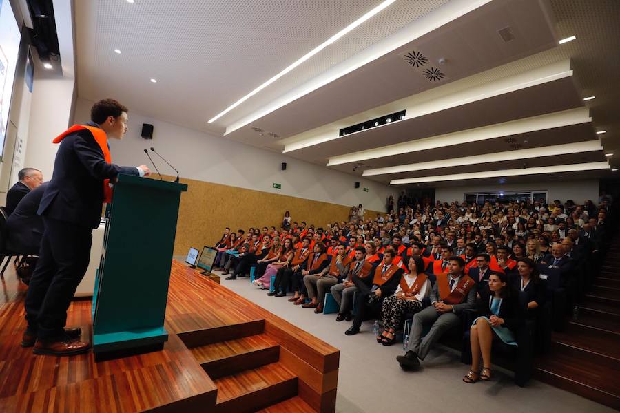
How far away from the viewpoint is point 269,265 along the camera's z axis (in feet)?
16.4

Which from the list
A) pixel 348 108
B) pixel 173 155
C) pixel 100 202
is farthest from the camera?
pixel 173 155

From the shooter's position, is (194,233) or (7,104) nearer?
(7,104)

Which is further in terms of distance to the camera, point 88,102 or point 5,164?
point 88,102

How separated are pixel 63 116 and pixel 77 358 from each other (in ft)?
15.5

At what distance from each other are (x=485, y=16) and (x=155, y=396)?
12.4 ft

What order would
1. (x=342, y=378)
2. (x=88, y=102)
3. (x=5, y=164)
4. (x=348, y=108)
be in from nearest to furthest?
(x=342, y=378) → (x=5, y=164) → (x=348, y=108) → (x=88, y=102)

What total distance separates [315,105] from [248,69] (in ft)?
4.22

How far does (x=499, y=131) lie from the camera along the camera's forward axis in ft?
18.6

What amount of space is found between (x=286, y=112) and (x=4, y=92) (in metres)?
3.72

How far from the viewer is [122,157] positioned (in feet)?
20.9

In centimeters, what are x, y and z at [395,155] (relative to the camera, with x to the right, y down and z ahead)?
(230, -136, 761)

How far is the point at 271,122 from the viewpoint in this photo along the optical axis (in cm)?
605

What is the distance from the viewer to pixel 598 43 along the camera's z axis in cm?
327

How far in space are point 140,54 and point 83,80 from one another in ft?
6.01

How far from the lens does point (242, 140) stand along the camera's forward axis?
782 centimetres

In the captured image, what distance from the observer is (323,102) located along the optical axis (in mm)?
4828

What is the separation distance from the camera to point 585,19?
9.71 ft

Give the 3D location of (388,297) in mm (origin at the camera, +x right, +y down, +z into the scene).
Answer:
(837, 969, 3014)

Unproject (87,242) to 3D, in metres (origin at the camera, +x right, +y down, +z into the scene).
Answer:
(-1.02, 0.17, 1.31)

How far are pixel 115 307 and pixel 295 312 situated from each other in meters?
2.66

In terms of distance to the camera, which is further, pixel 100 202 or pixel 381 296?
pixel 381 296

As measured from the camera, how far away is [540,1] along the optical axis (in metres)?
2.48
